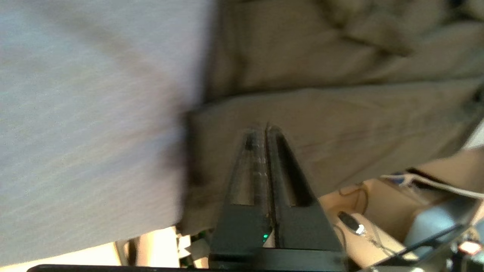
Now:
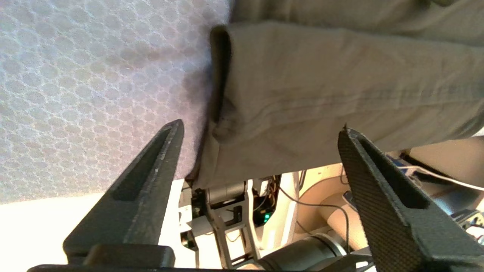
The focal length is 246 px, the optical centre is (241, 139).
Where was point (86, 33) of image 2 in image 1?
[70, 128]
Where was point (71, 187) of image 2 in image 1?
[64, 248]
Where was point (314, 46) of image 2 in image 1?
[280, 109]
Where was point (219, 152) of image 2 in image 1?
[201, 206]
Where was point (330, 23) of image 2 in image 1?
[296, 84]
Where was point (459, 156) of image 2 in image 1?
[457, 163]
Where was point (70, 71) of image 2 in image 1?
[57, 159]
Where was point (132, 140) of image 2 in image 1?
[118, 205]
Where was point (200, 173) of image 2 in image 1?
[186, 223]
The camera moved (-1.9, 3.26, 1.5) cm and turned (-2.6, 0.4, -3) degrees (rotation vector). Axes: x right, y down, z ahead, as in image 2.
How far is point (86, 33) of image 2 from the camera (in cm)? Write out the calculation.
Same point in image 1: (70, 128)
Lens distortion: small
Without the rotation = (70, 128) rotated by (2.6, -0.4, 3) degrees = (68, 108)
Shift in y = 108 - 33 = 75 px
Pixels from centre = 108 - 139 = -31 px
Depth = (focal length * move down - pixels from centre * move ahead) / shift = (246 * 3.26 - (-31) * 1.5) / 75 = (801.96 - (-46.5)) / 75 = 848.46 / 75 = 11.3 cm
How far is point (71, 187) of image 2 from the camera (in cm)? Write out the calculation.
Same point in image 1: (64, 248)
Lens distortion: small
Without the rotation = (64, 248) rotated by (2.6, -0.4, 3) degrees = (59, 226)
Shift in y = 226 - 187 = 39 px
Pixels from centre = 226 - 139 = 87 px
Depth = (focal length * move down - pixels from centre * move ahead) / shift = (246 * 3.26 - 87 * 1.5) / 39 = (801.96 - 130.5) / 39 = 671.46 / 39 = 17.2 cm
